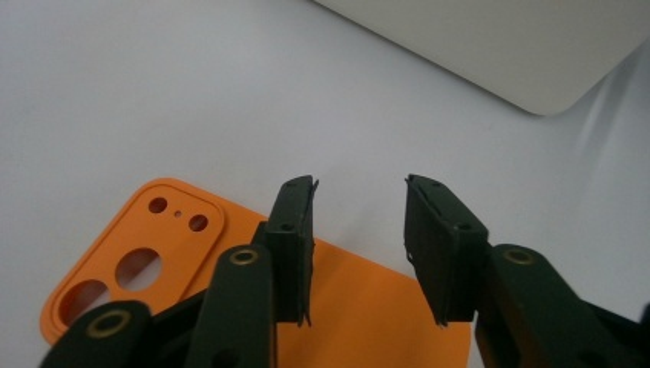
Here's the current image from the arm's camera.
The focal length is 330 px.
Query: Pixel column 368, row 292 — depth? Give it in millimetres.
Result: Around 131 mm.
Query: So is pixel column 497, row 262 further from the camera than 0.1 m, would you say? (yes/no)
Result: No.
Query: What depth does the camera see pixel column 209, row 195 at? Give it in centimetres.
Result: Around 14.6 cm.
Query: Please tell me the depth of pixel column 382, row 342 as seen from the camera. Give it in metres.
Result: Around 0.122 m.
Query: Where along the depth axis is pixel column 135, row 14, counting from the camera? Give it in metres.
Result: Around 0.221 m.
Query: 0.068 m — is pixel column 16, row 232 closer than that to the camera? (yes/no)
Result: No.
